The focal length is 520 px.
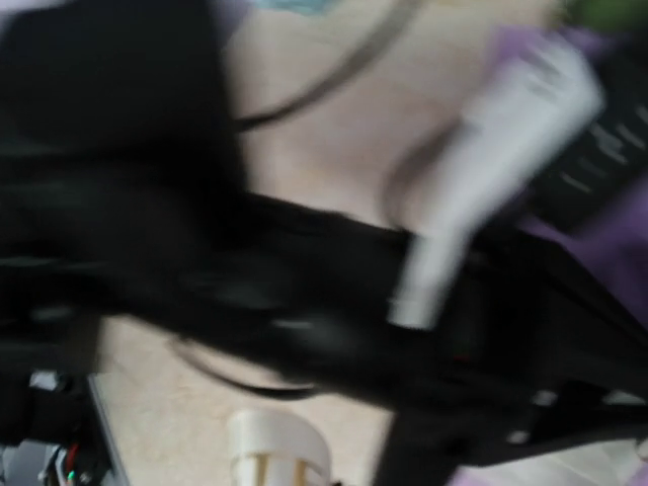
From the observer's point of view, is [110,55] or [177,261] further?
[177,261]

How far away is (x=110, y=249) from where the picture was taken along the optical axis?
0.357 ft

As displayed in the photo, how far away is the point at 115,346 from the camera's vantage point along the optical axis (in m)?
0.56

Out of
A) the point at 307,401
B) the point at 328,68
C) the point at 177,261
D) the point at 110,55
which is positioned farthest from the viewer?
the point at 328,68

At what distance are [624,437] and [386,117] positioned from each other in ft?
0.93

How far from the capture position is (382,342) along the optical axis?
137mm

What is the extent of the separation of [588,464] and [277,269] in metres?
0.17

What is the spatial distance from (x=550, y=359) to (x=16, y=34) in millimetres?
141

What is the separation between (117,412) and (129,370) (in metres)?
0.05

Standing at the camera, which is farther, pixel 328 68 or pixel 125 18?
pixel 328 68

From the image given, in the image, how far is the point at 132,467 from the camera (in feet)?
1.47

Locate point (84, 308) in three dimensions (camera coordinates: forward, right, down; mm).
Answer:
(160, -77, 21)

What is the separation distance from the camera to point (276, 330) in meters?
0.14

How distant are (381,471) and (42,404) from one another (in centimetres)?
51.4

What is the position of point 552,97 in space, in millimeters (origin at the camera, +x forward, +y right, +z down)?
(94, 46, -28)

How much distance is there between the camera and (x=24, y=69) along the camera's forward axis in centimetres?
8.9

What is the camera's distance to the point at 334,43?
47.1 cm

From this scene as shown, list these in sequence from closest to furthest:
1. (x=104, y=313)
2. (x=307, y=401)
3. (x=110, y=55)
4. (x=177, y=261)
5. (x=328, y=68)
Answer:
(x=110, y=55), (x=177, y=261), (x=104, y=313), (x=307, y=401), (x=328, y=68)

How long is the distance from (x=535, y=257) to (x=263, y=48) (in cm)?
50.6

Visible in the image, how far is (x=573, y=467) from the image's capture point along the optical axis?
0.20 metres

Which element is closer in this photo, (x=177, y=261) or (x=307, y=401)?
(x=177, y=261)

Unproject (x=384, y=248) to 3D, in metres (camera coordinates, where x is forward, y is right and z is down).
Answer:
(0.147, 0.019, 0.001)

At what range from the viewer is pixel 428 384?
110 mm
